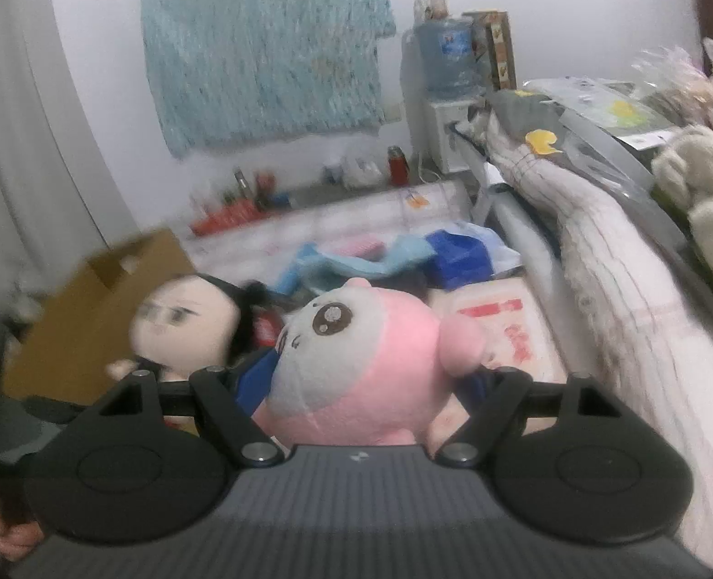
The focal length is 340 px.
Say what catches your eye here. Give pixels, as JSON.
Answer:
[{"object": "water dispenser", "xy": [446, 85]}]

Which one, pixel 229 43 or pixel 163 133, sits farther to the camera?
pixel 163 133

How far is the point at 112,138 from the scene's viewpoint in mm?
1281

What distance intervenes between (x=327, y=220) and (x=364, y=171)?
1231 mm

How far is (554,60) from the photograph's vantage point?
4.424 feet

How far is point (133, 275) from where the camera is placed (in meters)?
0.432

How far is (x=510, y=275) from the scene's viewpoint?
30.0 centimetres

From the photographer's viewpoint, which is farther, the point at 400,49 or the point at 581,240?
the point at 400,49

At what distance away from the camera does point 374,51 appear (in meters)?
1.449

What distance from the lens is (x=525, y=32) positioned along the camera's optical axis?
50.04 inches

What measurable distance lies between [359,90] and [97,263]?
1.526 m

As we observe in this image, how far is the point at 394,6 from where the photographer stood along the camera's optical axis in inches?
50.30

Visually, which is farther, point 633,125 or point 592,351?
point 633,125

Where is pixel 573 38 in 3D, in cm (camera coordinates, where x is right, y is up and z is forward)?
(123.9, 141.2, 123.9)

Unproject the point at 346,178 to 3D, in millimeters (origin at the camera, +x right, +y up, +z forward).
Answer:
(-52, 578, 1722)

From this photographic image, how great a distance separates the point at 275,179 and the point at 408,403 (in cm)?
199.6

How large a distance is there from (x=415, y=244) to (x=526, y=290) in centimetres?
12.5

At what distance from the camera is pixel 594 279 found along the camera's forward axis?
200mm
